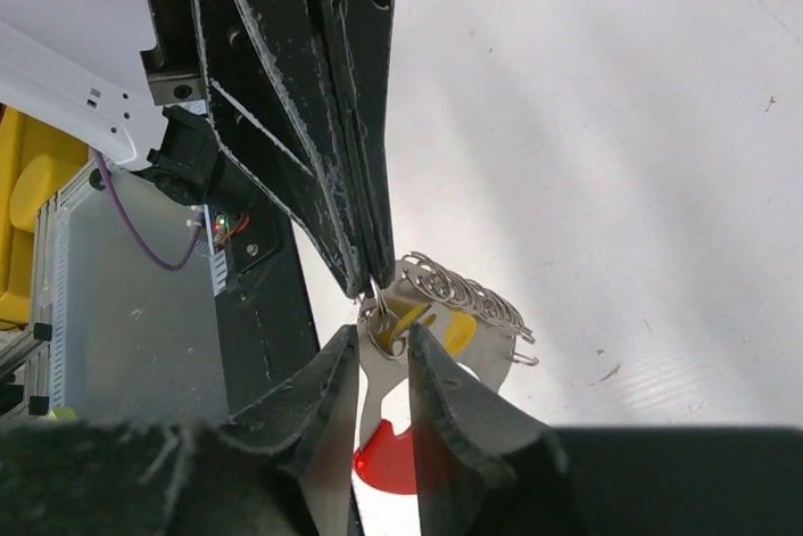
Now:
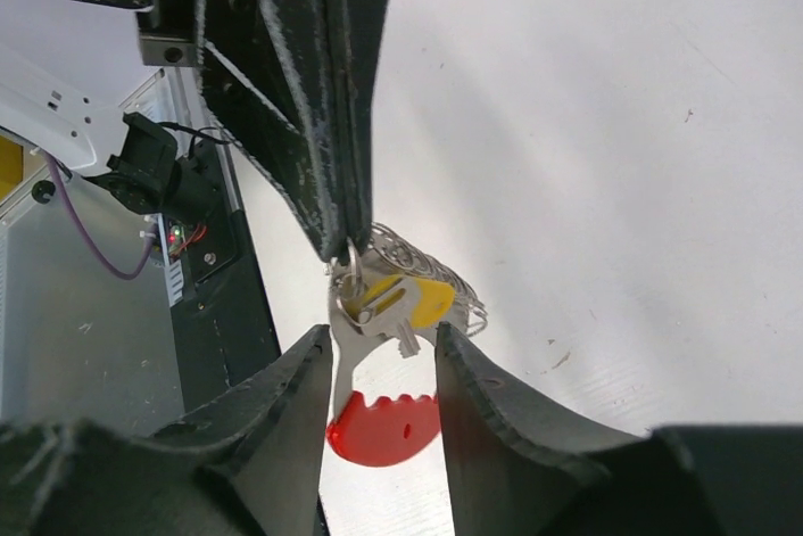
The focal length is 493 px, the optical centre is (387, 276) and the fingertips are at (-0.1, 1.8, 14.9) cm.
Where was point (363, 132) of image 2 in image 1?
[377, 170]
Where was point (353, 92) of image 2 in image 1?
[362, 131]
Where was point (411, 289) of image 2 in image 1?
[442, 314]
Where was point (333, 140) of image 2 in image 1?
[347, 183]
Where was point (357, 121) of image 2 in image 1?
[370, 159]
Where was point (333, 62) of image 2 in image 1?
[339, 102]
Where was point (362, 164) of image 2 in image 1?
[378, 202]
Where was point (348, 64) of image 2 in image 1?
[355, 102]
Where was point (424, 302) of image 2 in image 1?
[455, 324]
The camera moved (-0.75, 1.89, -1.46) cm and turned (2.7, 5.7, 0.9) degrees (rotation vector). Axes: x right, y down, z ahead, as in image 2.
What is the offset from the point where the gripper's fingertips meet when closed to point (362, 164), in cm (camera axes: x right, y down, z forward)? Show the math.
Match in image 1: (378, 202)
Lens distortion: small
Corrected for the turn = (378, 202) rotated by (-2.7, -5.7, -0.9) degrees = (328, 226)
Parallax in y = 226 - 164 = 62 px
Pixels from centre = 226 - 276 = -50 px
Depth = (focal length · move down - pixels from centre · move ahead) / parallax = (493 · 1.89 - (-50) · (-1.46)) / 62 = (931.77 - 73) / 62 = 858.77 / 62 = 13.9 cm
Right of the camera = (x - centre x) · depth / focal length = (362 - 387) · 13.9 / 493 = -0.7 cm
Down from the camera = (y - centre y) · depth / focal length = (164 - 276) · 13.9 / 493 = -3.2 cm
Offset = (right, down, depth) - fingertips = (-0.7, -3.2, 13.9) - (-0.1, 1.8, 14.9) = (-0.6, -5.0, -1.0) cm
If I closed now, would that point be between the fingertips? no
